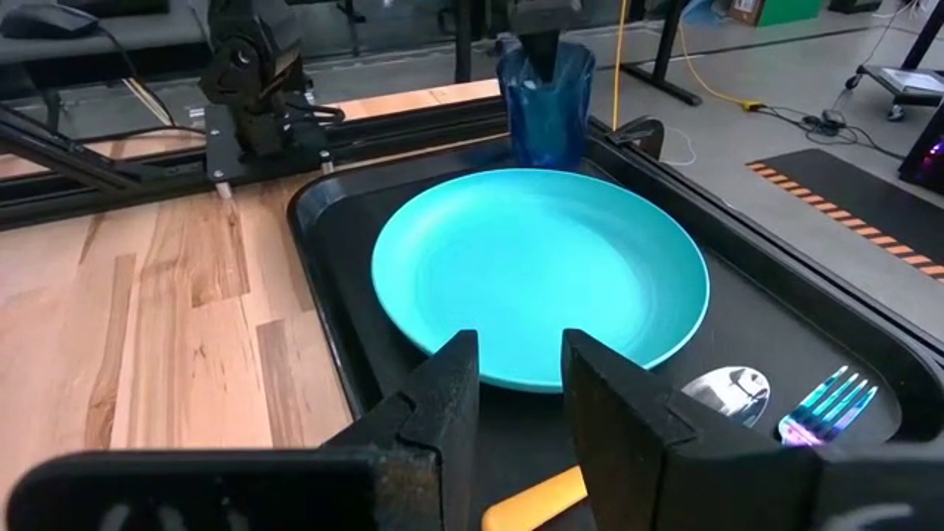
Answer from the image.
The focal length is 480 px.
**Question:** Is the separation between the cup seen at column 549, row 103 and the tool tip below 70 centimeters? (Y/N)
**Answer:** Y

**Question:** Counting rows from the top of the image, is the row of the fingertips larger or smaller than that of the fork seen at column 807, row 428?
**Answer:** smaller

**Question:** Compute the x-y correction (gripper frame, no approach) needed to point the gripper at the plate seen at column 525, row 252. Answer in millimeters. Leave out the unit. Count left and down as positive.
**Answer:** [-29, 80]

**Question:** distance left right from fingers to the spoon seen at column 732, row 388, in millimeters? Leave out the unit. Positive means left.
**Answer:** -143

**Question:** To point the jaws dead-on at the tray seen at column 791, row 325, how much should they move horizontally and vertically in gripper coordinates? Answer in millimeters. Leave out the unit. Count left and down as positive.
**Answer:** [-227, 114]

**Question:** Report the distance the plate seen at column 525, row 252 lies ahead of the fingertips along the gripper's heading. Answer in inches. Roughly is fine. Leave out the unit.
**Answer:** 12

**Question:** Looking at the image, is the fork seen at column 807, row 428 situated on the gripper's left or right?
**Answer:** right

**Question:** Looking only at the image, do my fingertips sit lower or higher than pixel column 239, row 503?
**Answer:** higher

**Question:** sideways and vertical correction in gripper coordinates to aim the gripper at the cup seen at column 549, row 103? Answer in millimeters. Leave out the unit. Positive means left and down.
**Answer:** [-55, -41]

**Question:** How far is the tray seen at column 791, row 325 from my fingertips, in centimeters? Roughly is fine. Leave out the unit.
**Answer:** 34

